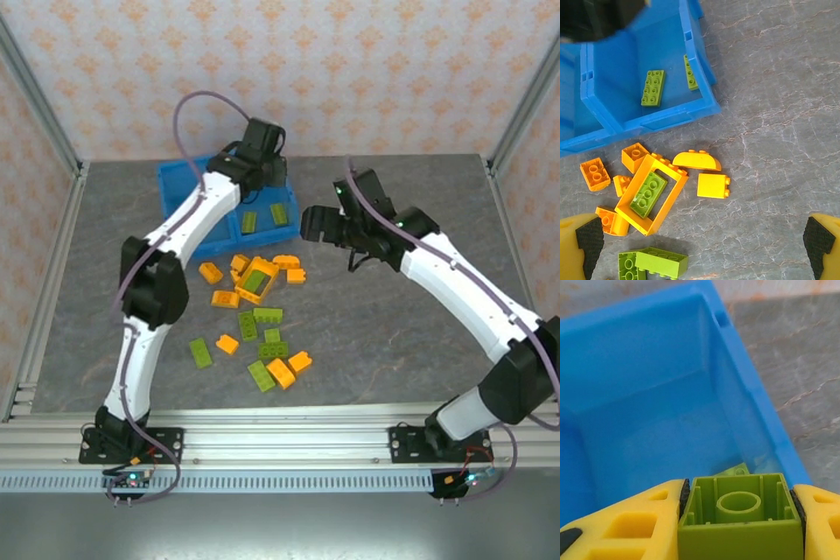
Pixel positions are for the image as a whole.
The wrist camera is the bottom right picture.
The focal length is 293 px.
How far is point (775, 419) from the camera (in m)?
0.166
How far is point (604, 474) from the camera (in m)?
0.250
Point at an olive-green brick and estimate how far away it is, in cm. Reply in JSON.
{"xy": [740, 531], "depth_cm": 6.4}
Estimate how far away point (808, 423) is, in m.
0.284
